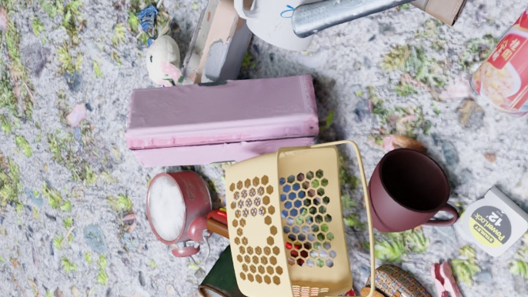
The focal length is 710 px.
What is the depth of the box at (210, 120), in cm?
89.1
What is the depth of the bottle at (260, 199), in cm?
97.8
